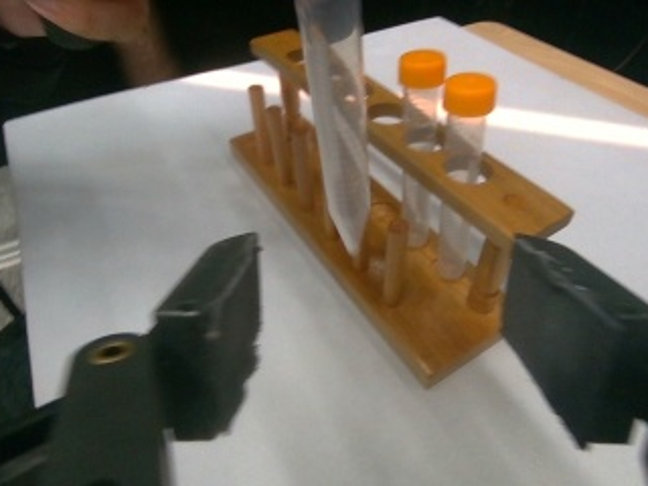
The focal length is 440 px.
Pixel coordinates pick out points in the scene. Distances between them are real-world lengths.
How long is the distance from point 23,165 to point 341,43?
1.153 ft

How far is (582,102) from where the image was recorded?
40.3cm

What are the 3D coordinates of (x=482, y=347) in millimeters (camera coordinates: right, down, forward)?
(81, 53, 222)

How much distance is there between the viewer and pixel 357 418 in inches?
8.16

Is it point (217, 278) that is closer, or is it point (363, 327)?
point (217, 278)

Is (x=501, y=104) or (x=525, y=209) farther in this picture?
(x=501, y=104)

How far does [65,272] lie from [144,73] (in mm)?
1034

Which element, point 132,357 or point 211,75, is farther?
point 211,75

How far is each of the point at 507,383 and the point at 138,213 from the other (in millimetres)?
260

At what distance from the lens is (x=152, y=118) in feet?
1.333

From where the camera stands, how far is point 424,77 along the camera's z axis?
0.617ft

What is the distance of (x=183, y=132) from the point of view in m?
0.388

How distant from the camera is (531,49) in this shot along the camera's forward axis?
0.532m

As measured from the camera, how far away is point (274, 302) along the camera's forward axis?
25.6 centimetres

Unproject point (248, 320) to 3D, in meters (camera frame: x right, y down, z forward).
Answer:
(-0.015, 0.015, 0.087)

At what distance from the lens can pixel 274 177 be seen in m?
0.313

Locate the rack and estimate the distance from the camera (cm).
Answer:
(438, 327), 22.4 cm

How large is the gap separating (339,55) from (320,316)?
159 mm
